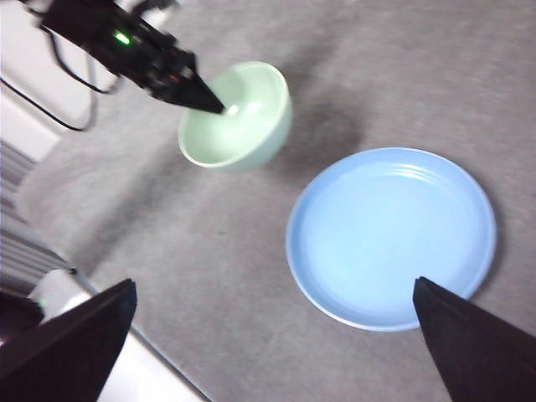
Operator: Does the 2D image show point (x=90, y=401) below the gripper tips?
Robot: Yes
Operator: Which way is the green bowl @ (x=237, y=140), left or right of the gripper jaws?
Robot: Left
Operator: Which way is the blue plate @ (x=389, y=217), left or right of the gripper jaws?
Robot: Right
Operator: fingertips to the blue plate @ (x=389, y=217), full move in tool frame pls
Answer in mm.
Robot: Right: 122 mm, down: 91 mm, forward: 265 mm
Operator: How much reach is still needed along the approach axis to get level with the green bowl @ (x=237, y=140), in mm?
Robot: Around 348 mm
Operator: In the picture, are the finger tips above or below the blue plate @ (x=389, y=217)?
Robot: Below
